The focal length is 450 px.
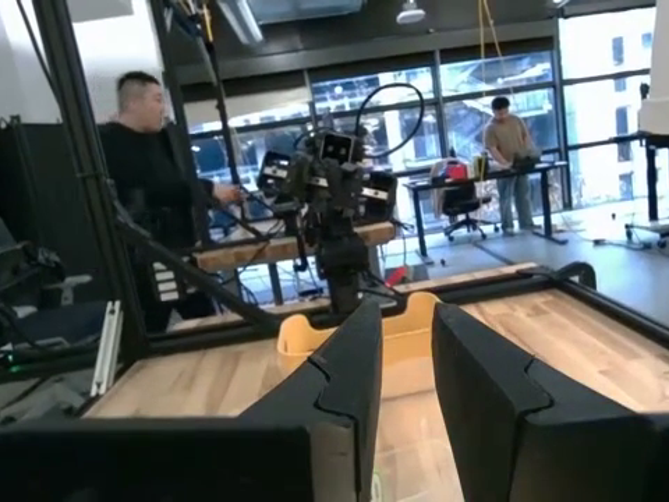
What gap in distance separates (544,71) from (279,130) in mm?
2491

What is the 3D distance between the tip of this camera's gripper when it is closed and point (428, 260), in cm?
366.8

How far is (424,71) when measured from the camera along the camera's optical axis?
3.914 m

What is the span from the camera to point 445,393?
92mm

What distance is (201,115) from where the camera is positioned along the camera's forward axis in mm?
3577

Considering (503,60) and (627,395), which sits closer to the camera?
(627,395)

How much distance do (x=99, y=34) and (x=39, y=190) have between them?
5.110 ft

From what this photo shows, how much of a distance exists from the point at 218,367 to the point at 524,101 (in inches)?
163.46

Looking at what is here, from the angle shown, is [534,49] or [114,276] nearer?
[114,276]

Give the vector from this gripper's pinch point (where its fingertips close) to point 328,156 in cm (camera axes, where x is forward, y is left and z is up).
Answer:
(53.7, 2.7, 15.2)

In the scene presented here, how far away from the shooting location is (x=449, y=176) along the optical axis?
3639 mm

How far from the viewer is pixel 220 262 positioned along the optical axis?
1830 millimetres

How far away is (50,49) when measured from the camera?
69.2cm

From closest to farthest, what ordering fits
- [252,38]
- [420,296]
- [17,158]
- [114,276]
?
[420,296], [114,276], [17,158], [252,38]

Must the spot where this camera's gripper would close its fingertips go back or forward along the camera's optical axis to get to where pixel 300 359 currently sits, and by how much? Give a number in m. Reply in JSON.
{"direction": "forward", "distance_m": 0.390}

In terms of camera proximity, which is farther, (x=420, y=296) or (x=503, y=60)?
(x=503, y=60)

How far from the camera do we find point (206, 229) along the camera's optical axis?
2.008 meters

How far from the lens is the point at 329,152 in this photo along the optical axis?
0.646m

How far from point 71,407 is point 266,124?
338.5cm

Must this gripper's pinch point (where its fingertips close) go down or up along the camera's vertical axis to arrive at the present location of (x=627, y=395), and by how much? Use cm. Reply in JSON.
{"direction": "down", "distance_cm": 12.4}

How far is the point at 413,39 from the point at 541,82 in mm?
1275

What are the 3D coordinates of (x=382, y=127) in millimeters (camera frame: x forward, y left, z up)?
(3821, -414, 1047)

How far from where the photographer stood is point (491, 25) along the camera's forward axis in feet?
12.822

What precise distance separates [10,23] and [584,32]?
4.595 meters

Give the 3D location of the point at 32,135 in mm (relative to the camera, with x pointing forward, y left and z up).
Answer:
(2715, 1715, 657)

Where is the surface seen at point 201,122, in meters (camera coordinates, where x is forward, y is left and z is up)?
(3.581, 1.018, 0.995)

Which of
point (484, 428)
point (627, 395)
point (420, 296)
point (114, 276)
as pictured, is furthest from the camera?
point (114, 276)
